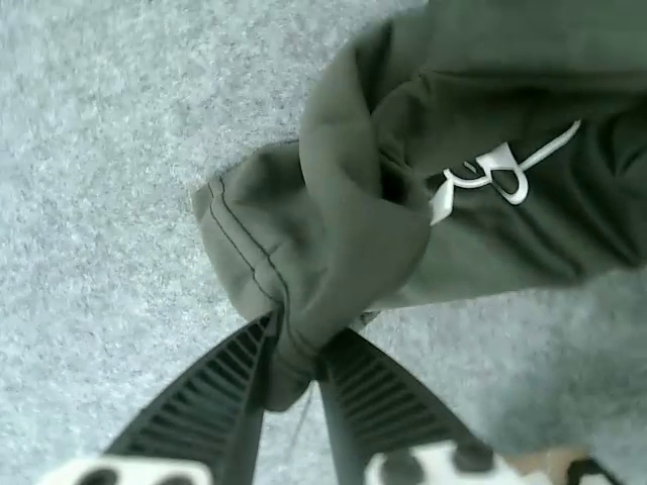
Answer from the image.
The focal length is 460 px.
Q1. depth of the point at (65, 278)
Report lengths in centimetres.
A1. 27.2

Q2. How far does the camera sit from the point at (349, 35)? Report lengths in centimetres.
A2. 22.6

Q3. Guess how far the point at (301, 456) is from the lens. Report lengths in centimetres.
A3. 26.4

